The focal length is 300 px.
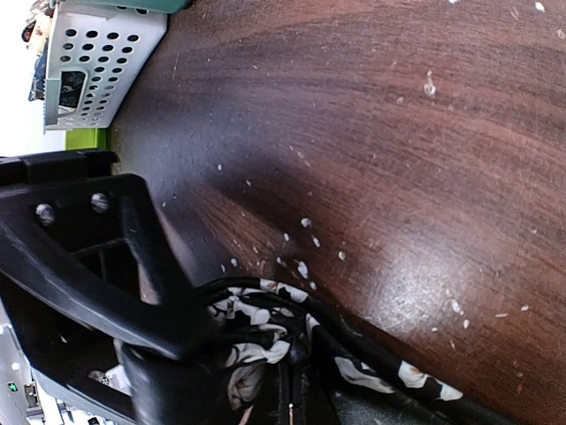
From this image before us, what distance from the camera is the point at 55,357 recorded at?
8.6 cm

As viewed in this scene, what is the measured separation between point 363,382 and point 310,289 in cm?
3.4

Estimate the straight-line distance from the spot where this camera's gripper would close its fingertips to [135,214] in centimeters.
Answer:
7.6

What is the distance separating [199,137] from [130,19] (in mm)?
110

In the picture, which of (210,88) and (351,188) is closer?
(351,188)

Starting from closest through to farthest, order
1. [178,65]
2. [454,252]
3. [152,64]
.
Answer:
[454,252] → [178,65] → [152,64]

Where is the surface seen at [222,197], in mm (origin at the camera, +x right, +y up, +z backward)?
(-28, 6, -129)

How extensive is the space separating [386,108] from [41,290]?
4.18 inches

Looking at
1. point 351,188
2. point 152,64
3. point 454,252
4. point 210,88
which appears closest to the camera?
point 454,252

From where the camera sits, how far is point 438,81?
0.200 ft

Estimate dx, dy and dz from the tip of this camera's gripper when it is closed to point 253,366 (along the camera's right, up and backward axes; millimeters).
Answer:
(-11, 12, 17)

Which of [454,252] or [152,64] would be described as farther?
[152,64]

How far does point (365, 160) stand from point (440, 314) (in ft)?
0.14

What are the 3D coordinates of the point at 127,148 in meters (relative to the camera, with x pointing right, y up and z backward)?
(-0.148, 0.058, -0.247)

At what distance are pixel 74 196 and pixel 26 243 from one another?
2.8cm

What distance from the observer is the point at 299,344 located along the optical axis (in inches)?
3.22

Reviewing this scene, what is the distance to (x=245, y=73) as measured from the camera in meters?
0.11

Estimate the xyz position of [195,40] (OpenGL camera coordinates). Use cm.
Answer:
(-5.2, 9.6, -14.6)

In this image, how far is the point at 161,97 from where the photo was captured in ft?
0.60

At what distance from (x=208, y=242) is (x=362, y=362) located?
9.2cm

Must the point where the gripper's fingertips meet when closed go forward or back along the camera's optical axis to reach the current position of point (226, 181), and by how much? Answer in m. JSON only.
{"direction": "forward", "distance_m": 0.034}

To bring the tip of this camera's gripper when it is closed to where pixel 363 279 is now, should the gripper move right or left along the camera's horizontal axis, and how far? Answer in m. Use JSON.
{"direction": "right", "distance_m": 0.019}

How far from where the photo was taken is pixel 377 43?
0.07 m

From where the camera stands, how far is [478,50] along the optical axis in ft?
0.17

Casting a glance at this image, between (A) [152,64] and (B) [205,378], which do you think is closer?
(B) [205,378]

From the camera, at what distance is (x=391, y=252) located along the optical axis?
0.07 metres

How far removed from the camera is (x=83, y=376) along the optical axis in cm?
8.4
